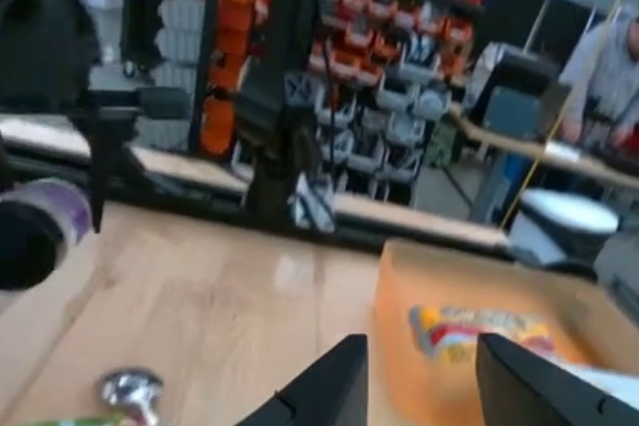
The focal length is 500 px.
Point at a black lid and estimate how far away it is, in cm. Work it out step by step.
Pixel: (6, 239)
Edge pixels: (8, 202), (8, 289)
Span in the image = 289 - 202 = 87 px
Real span ≈ 4.4 cm
Depth = focal length × real span / span in the image = 500 × 4.4 / 87 = 25.3 cm
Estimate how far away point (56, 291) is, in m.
0.397
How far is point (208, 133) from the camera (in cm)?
247.6
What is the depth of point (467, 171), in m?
4.062
